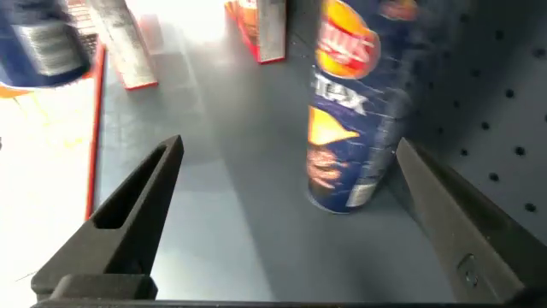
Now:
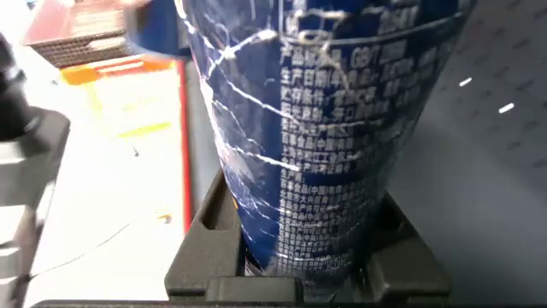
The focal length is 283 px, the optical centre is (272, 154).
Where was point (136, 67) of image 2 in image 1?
hidden
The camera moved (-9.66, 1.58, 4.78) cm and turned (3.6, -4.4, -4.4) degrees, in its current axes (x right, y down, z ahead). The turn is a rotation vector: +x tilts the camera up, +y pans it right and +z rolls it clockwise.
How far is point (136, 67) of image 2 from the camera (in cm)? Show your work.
In image 1: hidden, so can't triangulate
Depth by eye ~ 70.5 cm
